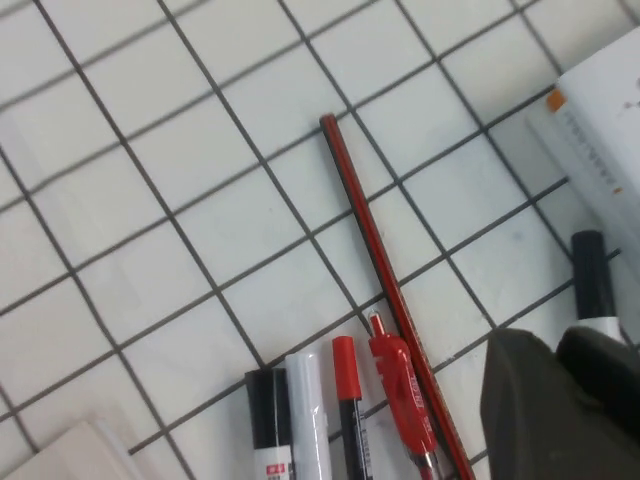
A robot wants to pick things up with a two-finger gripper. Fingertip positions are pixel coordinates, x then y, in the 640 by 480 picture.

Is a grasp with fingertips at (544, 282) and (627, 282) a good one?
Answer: Yes

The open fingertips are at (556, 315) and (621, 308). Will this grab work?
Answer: Yes

